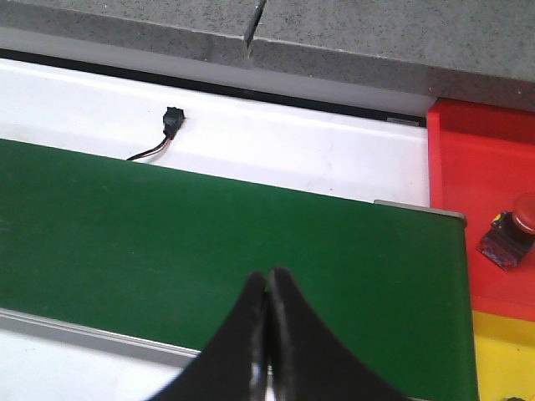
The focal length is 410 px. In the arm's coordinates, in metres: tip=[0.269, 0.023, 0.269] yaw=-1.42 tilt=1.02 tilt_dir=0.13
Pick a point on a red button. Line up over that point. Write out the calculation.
Red button: pixel (524, 204)
Going straight down, the gripper lands: below the picture
Gap right in the picture: about 0.221 m
Gap up in the picture: about 0.159 m
Picture right, in the arm's axes = (cos(yaw), sin(yaw)) = (cos(-1.42), sin(-1.42)) = (0.150, -0.989)
Picture up, in the arm's axes = (-sin(yaw), cos(yaw)) = (0.989, 0.150)
Move = gap right * picture right + gap up * picture up = 0.221 * (0.150, -0.989) + 0.159 * (0.989, 0.150) = (0.190, -0.195) m
New position = tip + move = (0.269, 0.023) + (0.190, -0.195) = (0.459, -0.172) m
Length of the move = sqrt(0.190^2 + (-0.195)^2) = 0.272 m
Already lined up (within 0.02 m)? 0.272 >= 0.02, so no
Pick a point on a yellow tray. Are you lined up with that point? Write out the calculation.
Yellow tray: pixel (504, 338)
Going straight down, the gripper lands: below the picture
Gap right in the picture: about 0.207 m
Gap up in the picture: about 0.070 m
Picture right, in the arm's axes = (cos(yaw), sin(yaw)) = (cos(-1.42), sin(-1.42)) = (0.150, -0.989)
Picture up, in the arm's axes = (-sin(yaw), cos(yaw)) = (0.989, 0.150)
Move = gap right * picture right + gap up * picture up = 0.207 * (0.150, -0.989) + 0.070 * (0.989, 0.150) = (0.100, -0.194) m
New position = tip + move = (0.269, 0.023) + (0.100, -0.194) = (0.369, -0.171) m
Length of the move = sqrt(0.100^2 + (-0.194)^2) = 0.218 m
Lined up (within 0.02 m)? 0.218 >= 0.02, so no
